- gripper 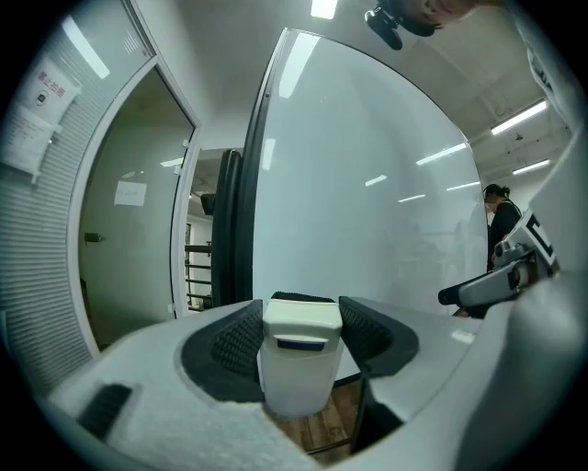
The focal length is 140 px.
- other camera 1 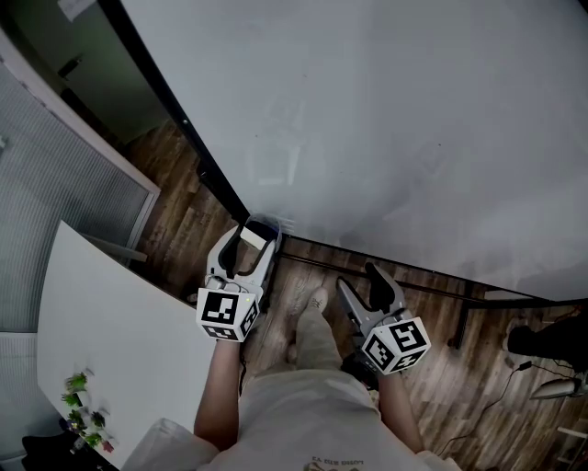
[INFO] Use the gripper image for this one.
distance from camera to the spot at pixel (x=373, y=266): 16.9 centimetres
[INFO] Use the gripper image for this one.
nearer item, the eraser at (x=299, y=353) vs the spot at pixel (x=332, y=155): the eraser at (x=299, y=353)
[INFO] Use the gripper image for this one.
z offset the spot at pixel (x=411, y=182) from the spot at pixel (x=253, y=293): 6.2 centimetres
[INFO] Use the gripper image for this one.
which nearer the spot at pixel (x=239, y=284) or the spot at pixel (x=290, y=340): the spot at pixel (x=290, y=340)
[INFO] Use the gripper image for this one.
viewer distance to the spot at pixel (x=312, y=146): 15.8 centimetres
